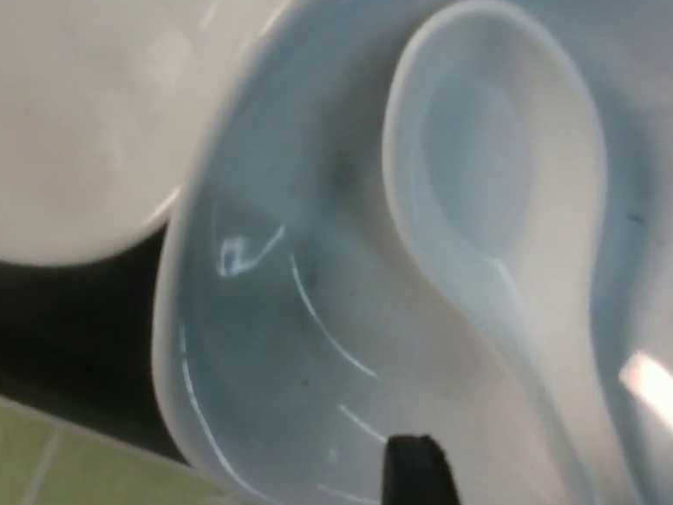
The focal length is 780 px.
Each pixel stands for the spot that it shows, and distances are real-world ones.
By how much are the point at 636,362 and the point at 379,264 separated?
6.5cm

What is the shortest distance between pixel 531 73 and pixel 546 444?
0.266ft

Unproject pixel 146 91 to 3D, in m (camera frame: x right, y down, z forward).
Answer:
(-0.039, -0.033, 0.160)

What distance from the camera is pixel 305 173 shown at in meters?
0.164

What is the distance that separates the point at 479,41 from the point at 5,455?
0.156 meters

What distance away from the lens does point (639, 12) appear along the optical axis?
0.499ft

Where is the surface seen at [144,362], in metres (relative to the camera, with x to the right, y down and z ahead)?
(-0.048, 0.027, 0.192)

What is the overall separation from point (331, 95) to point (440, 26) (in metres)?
0.024

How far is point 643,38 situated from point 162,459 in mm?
152

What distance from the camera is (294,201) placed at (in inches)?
6.50

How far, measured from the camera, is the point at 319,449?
17.3cm

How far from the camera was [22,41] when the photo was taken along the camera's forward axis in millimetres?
155

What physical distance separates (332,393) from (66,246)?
67 millimetres

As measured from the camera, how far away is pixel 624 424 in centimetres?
18.7

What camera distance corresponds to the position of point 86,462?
0.677 ft

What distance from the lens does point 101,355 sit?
0.188 meters

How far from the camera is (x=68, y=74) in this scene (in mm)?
158

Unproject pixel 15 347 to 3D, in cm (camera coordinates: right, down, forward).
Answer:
(-7.7, 2.3, 18.4)
